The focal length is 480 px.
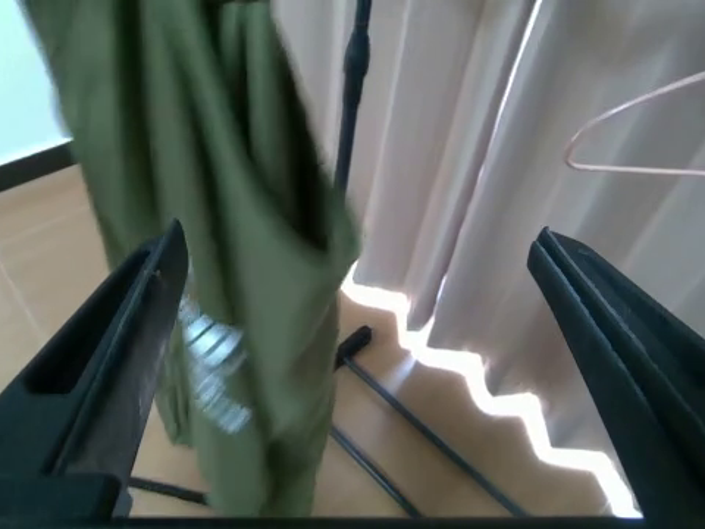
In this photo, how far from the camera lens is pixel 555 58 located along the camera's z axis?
2.261 ft

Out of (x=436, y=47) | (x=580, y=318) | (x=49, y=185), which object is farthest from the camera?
(x=49, y=185)

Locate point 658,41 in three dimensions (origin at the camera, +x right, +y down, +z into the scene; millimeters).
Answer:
(383, -279, 616)

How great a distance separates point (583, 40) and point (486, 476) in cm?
84.7

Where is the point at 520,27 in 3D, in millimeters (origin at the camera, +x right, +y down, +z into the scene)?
(242, -343, 701)

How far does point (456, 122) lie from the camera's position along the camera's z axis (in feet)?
2.774

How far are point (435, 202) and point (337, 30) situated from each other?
0.395 metres

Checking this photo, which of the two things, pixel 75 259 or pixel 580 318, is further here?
pixel 75 259

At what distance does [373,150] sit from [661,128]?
565 mm

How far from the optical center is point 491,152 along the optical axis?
0.846m

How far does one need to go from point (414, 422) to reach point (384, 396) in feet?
0.305

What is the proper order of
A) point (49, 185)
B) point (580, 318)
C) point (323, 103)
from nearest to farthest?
point (580, 318), point (323, 103), point (49, 185)

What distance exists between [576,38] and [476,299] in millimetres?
582

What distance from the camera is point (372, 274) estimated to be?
1318 millimetres

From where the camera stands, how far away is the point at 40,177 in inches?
66.49

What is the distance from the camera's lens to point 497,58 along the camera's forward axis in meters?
0.743

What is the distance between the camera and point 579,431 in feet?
3.624

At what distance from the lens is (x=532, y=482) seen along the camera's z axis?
103.2 cm

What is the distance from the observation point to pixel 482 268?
102.6 centimetres

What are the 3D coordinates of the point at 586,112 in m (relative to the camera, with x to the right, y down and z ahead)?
(0.341, -0.221, 0.712)

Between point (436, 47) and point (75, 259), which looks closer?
point (436, 47)

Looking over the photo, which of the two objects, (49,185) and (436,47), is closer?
(436,47)

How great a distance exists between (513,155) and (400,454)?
2.194ft
